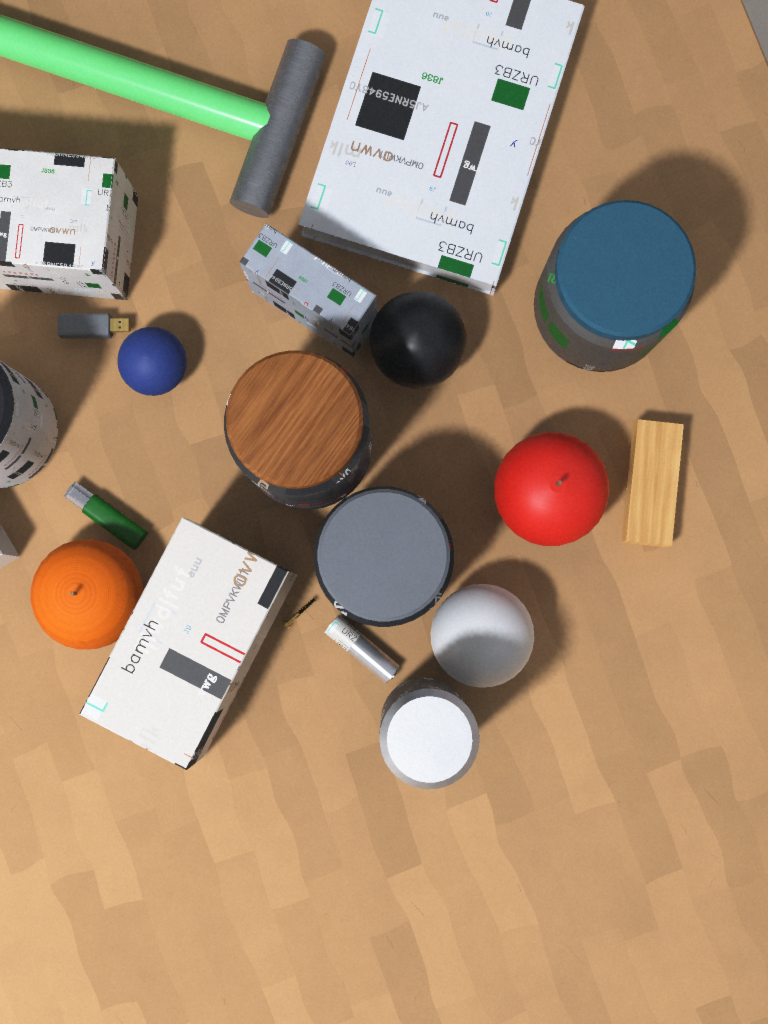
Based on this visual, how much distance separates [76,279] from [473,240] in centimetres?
24.5

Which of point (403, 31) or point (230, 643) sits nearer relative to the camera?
point (230, 643)

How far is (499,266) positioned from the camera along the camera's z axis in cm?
83.9

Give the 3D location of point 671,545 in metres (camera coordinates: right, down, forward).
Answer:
(0.178, 0.021, 0.834)

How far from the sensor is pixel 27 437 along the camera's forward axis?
79.1 cm

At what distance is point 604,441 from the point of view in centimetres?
85.7

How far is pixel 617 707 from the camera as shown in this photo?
0.844m

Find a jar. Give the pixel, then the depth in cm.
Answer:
(299, 429), 72.9 cm

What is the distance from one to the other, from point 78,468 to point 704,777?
43.9 centimetres

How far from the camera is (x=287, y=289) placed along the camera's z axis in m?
0.789

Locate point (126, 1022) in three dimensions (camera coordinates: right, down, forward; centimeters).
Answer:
(-15.9, 31.5, 83.1)

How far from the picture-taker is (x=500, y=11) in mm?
851

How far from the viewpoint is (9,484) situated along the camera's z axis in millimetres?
840

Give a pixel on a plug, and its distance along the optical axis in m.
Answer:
(90, 325), 0.850 m

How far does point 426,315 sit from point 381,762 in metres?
0.278

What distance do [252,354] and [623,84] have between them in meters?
0.297

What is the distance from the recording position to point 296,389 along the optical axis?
0.730 m

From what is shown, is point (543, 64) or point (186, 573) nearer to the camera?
point (186, 573)
